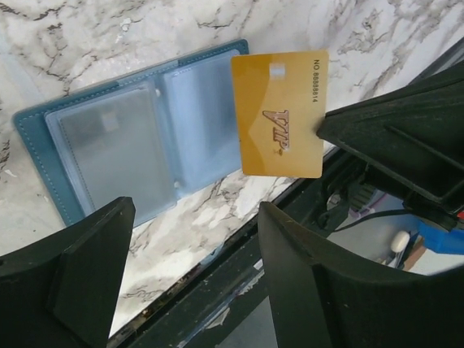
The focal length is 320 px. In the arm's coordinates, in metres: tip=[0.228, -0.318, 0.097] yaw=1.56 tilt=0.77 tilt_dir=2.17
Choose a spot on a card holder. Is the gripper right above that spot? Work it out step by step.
Card holder: at (149, 136)
Where the gripper would land: (124, 158)
Gap right in the image ≈ 0.018 m
Gap up in the image ≈ 0.011 m
Image right, in the arm's axes = (cos(yaw), sin(yaw)) = (cos(1.56), sin(1.56)) = (0.011, 1.000)
Image up, in the arm's axes = (-sin(yaw), cos(yaw)) = (-1.000, 0.011)
Move = gap right · image right + gap up · image up = 0.018 · (0.011, 1.000) + 0.011 · (-1.000, 0.011) = (-0.011, 0.018) m
New position = tip + move = (0.228, -0.318) + (-0.011, 0.018) = (0.217, -0.300) m
Length of the move = √((-0.011)² + 0.018²) = 0.021 m
Lined up (within 0.02 m)? 0.021 ≥ 0.02, so no
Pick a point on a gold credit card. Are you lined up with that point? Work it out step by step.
Gold credit card: at (280, 88)
Where the gripper would land: (124, 158)
Gap right in the image ≈ 0.079 m
Gap up in the image ≈ 0.043 m
Image right, in the arm's axes = (cos(yaw), sin(yaw)) = (cos(1.56), sin(1.56)) = (0.011, 1.000)
Image up, in the arm's axes = (-sin(yaw), cos(yaw)) = (-1.000, 0.011)
Move = gap right · image right + gap up · image up = 0.079 · (0.011, 1.000) + 0.043 · (-1.000, 0.011) = (-0.042, 0.079) m
New position = tip + move = (0.228, -0.318) + (-0.042, 0.079) = (0.186, -0.239) m
Length of the move = √((-0.042)² + 0.079²) = 0.089 m
Lined up (within 0.02 m)? 0.089 ≥ 0.02, so no
